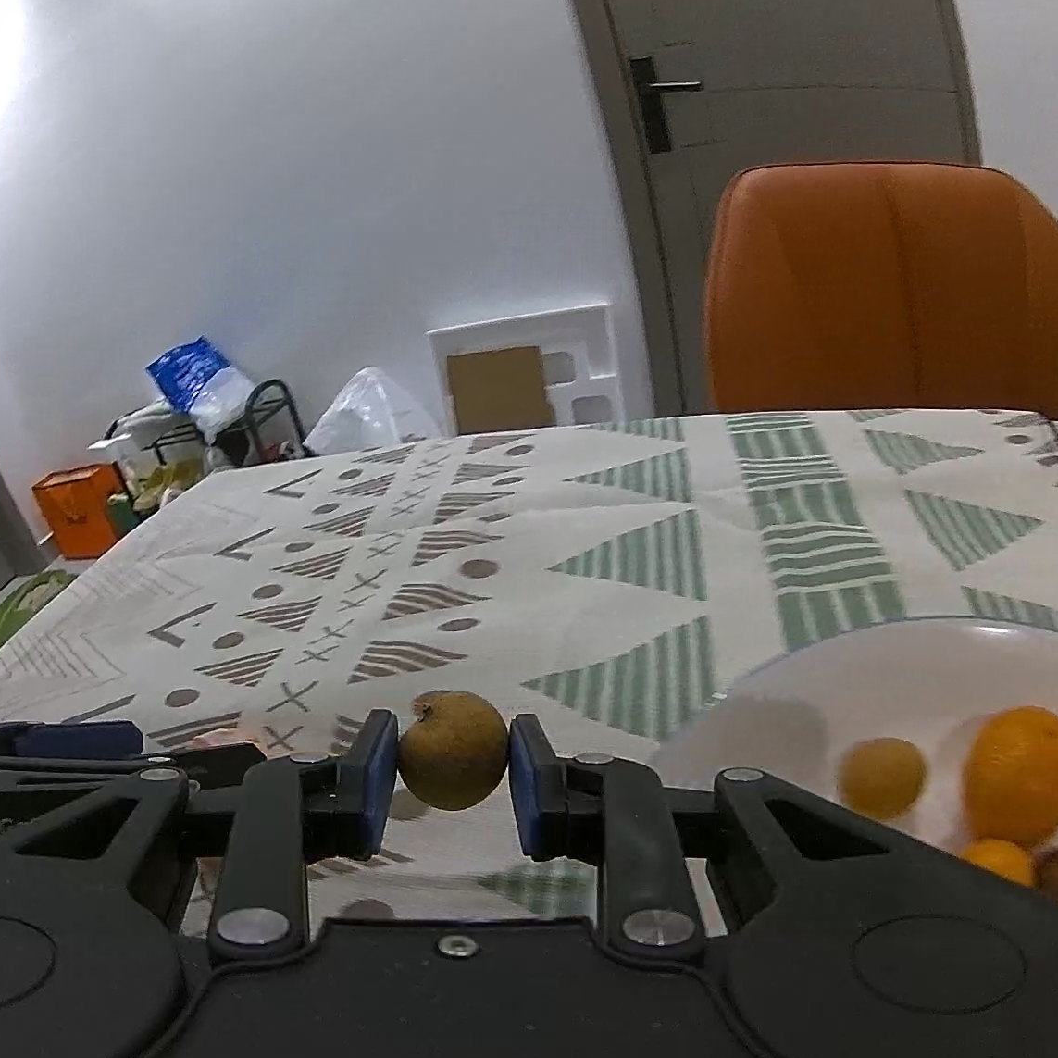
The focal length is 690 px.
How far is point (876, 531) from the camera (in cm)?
28.6
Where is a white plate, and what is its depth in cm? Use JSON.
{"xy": [918, 679], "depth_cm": 18.0}
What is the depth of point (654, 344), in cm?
156.6
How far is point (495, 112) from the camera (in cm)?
135.4
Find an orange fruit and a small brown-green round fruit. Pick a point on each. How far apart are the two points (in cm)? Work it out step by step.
Orange fruit: pixel (1021, 771), depth ≈ 13.3 cm
Small brown-green round fruit: pixel (455, 751), depth ≈ 12.7 cm
Difference in the image plane ≈ 15.3 cm
Depth difference = 13.3 − 12.7 = 0.6 cm
Straight-line distance = √(difference in the image plane² + depth difference²) = √(15.3² + 0.6²) = 15.3 cm
